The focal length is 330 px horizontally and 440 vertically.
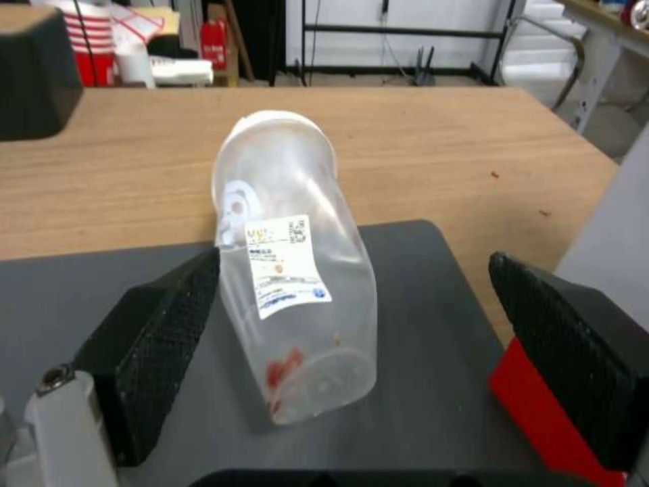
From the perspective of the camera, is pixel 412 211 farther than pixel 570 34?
No

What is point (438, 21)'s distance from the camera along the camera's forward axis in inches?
97.84

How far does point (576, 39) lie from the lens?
1165mm

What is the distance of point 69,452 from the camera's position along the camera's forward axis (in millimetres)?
61

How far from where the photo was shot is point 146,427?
0.262ft

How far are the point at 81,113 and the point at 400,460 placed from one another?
0.437m

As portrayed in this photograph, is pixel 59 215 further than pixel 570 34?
No

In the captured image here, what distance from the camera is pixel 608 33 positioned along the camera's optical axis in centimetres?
94.2

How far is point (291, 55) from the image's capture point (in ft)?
7.965

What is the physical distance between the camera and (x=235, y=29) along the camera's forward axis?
2230 mm

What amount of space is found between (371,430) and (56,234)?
0.270 m

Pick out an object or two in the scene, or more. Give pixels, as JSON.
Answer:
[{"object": "clear plastic cup", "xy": [293, 270]}]

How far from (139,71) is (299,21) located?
6.029ft

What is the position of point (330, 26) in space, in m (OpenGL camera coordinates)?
(0.036, 1.175, -2.332)

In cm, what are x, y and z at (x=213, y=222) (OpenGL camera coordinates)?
(-9.7, 1.5, -28.6)

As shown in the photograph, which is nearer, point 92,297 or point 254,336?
point 254,336

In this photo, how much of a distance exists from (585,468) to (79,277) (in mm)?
323

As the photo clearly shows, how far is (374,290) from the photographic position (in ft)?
0.639
